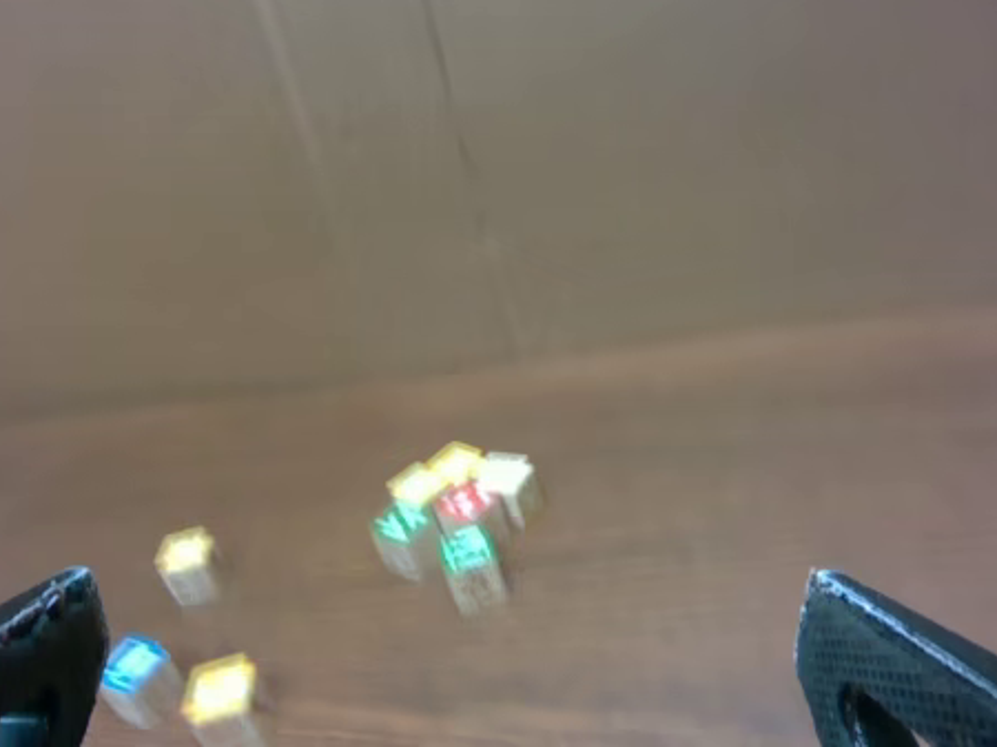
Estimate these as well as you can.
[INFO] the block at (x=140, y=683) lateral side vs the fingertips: Left.
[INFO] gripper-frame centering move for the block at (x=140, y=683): 0.171 m left; 0.261 m down.
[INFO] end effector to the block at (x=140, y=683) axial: 0.207 m.
